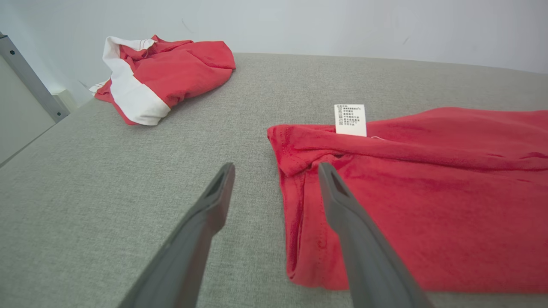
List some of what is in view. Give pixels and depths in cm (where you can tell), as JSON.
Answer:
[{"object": "metal rail", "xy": [30, 81]}, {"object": "red cloth", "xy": [428, 192], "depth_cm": 15.7}]

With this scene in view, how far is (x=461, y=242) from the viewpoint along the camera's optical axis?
0.131m

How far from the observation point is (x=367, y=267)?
63mm

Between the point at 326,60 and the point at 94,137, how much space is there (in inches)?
13.60

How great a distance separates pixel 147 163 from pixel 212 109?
0.304ft

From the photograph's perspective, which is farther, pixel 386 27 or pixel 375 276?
pixel 386 27

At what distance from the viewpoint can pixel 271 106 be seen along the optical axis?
0.242 m

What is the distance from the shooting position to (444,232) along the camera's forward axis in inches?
5.45

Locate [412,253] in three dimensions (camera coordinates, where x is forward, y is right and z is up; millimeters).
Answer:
(131, 88, -58)

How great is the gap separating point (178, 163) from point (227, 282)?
11.3 centimetres

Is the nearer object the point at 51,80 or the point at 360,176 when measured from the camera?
the point at 360,176

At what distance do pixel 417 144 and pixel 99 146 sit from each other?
0.311 meters

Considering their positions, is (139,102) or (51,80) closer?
(139,102)

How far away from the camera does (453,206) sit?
0.489 ft

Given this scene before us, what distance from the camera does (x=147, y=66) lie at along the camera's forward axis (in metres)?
0.255

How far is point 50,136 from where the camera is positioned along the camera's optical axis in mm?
244

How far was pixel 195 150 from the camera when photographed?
0.655ft

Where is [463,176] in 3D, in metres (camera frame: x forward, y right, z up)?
(0.160, 0.150, -0.010)
